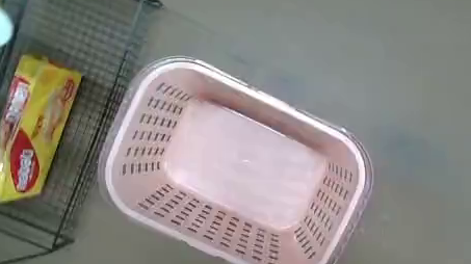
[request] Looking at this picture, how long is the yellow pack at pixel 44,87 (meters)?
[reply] 0.197 m.
